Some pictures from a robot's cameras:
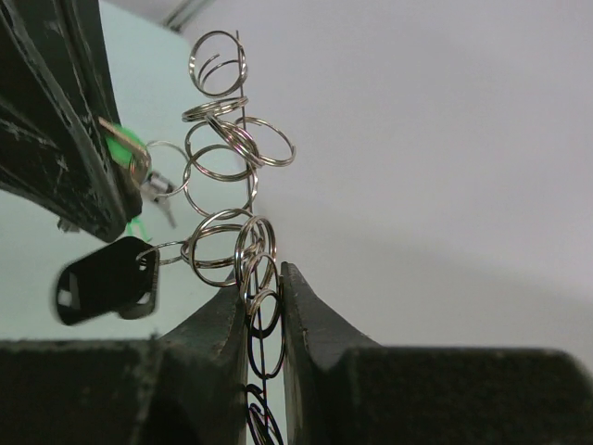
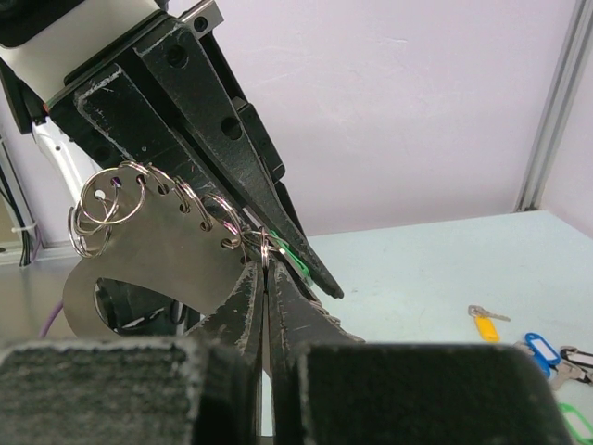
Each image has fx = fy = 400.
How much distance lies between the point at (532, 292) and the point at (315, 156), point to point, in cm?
41.9 cm.
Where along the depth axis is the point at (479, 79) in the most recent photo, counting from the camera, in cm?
74.9 cm.
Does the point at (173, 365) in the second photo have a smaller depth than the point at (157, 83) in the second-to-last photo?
Yes.
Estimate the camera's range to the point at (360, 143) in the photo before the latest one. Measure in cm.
68.5 cm.
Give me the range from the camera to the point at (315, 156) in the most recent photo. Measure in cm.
76.4 cm.
